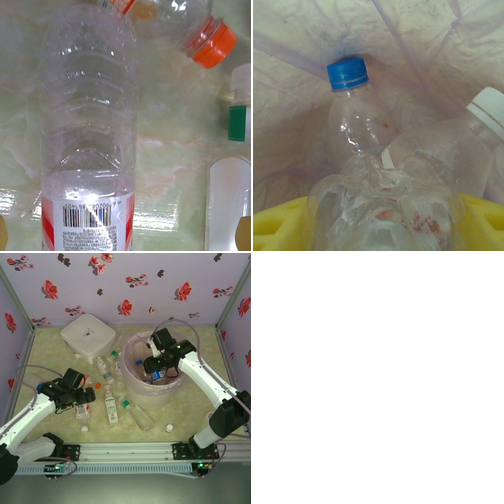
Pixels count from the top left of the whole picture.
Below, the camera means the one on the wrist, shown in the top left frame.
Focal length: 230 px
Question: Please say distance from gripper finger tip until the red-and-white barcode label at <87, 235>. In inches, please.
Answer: 2

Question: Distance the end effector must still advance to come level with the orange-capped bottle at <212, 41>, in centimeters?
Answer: 10

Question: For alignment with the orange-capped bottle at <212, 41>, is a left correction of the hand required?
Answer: Nope.

